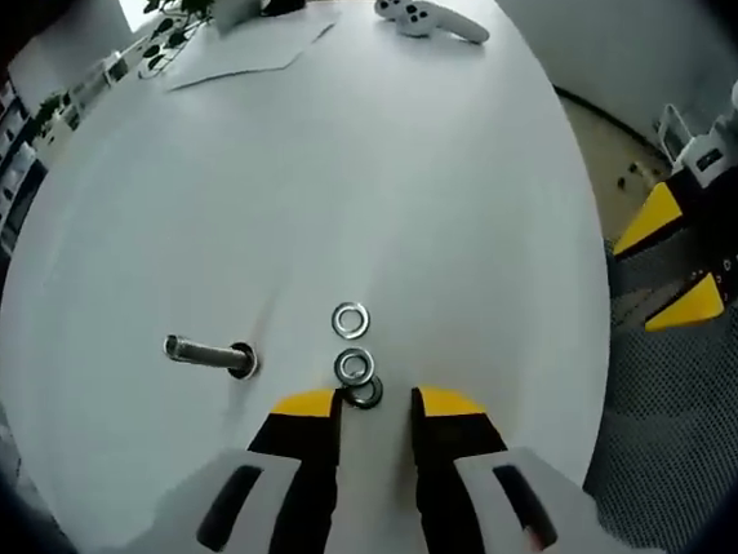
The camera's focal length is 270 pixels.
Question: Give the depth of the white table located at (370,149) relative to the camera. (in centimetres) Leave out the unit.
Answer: 17.8

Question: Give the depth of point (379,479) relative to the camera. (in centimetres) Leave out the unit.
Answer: 10.9

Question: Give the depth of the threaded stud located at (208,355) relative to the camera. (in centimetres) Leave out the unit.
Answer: 9.4

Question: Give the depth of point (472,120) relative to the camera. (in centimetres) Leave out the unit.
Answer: 18.8

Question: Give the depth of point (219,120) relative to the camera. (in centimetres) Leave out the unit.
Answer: 20.9

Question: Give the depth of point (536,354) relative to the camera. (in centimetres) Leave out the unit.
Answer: 12.5

